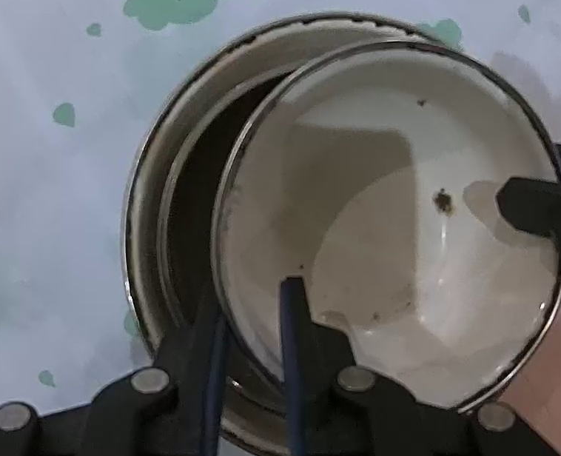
point [200, 199] depth value: 151 mm
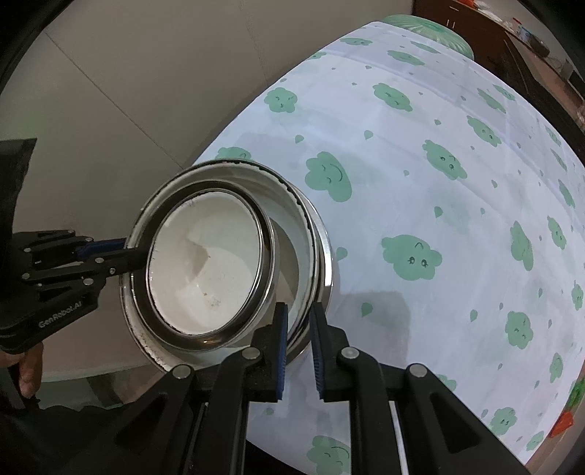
point [483, 296] depth value: 180 mm
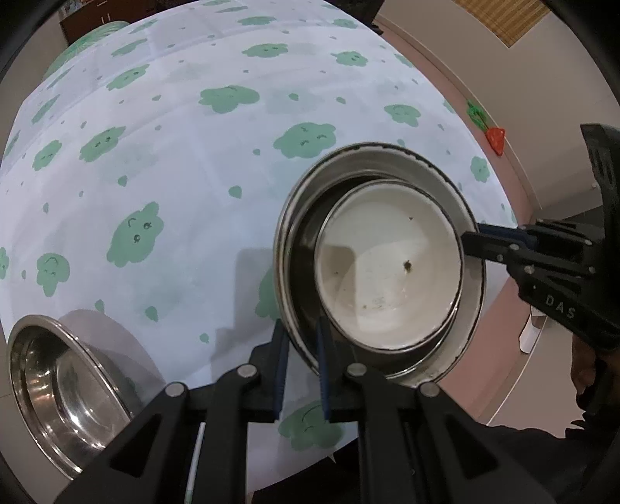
point [146, 237] depth value: 174 mm
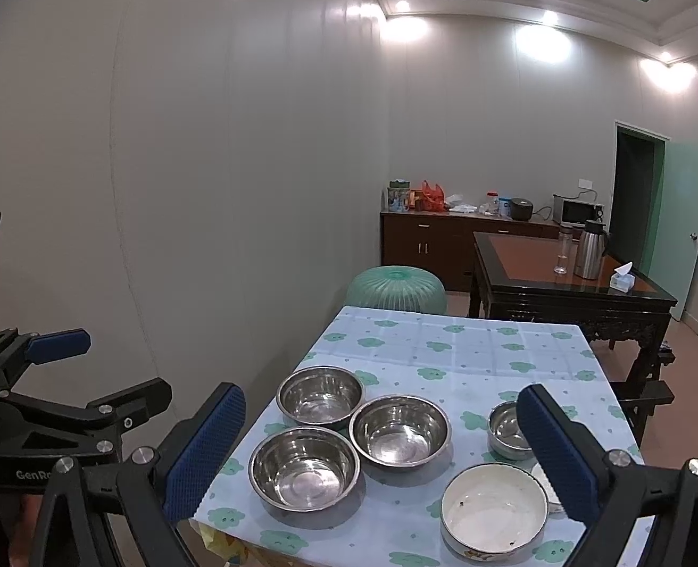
point [308, 551] depth value: 344 mm
